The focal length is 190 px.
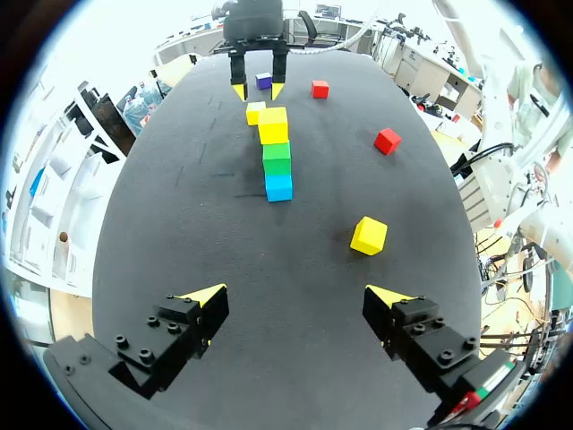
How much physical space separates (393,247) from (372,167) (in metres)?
0.125

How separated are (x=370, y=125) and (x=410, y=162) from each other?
0.336 ft

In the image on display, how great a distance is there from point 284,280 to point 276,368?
10.6cm

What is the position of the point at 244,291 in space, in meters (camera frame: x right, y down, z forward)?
(-0.056, 0.081, 0.195)

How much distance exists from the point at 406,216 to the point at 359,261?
0.332 feet

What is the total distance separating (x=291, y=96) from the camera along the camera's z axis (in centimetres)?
33.6

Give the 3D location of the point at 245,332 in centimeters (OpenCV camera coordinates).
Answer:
(-5.4, 12.6, 17.6)

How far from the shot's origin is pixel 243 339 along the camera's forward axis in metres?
0.173

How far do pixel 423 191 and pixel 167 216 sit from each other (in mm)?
395

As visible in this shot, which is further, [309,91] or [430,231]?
[309,91]

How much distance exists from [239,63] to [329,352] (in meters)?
0.410

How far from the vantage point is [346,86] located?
0.366m

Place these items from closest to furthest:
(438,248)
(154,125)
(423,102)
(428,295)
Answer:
(428,295) < (438,248) < (154,125) < (423,102)

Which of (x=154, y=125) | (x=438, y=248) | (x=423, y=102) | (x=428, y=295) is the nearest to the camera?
(x=428, y=295)

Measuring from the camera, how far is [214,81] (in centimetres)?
38.2

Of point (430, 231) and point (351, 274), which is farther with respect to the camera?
point (430, 231)

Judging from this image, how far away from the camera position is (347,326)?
181 millimetres

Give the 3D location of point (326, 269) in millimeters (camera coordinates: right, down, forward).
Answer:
(36, 57, 207)

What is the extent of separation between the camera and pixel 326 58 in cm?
45.0

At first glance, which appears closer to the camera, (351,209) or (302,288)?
(302,288)

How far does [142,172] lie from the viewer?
258 millimetres

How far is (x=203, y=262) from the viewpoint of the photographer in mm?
206

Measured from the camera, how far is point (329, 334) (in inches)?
6.99
